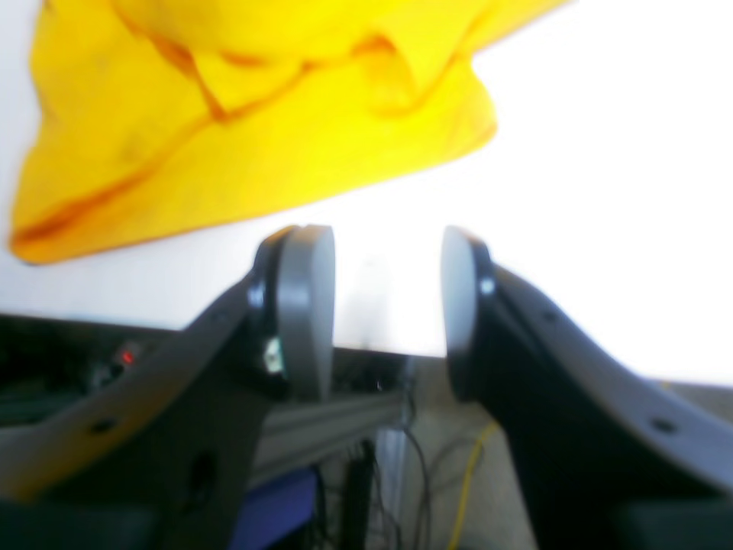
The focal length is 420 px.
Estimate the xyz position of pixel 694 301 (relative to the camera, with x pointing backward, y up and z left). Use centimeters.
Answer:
(-14.8, -1.0, -12.1)

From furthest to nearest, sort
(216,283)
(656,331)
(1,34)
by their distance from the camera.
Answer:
(1,34) → (216,283) → (656,331)

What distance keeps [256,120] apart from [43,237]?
0.150m

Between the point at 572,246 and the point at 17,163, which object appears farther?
the point at 17,163

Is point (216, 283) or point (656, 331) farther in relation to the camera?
point (216, 283)

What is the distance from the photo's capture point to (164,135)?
0.797ft

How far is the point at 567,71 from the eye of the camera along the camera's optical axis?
18.1cm

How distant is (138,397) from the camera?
62 mm

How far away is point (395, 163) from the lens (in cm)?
19.5

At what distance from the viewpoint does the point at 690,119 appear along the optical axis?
0.531 ft

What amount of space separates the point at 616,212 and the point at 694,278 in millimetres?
37

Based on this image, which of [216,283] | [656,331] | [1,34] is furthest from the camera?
[1,34]

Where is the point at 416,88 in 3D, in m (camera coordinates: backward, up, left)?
(-0.192, 0.086, -0.023)

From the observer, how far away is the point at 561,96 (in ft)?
0.586

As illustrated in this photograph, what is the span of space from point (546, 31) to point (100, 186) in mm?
252

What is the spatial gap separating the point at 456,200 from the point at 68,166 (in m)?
0.238

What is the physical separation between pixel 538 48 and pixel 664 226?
0.319ft

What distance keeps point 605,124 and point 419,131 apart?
0.258ft

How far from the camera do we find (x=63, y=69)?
28.8 cm

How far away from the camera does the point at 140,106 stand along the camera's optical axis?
254mm

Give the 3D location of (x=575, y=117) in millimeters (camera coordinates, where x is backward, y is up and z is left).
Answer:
(-175, 68, -90)

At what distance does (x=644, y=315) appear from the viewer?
15.2cm

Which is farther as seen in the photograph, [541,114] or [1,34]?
[1,34]
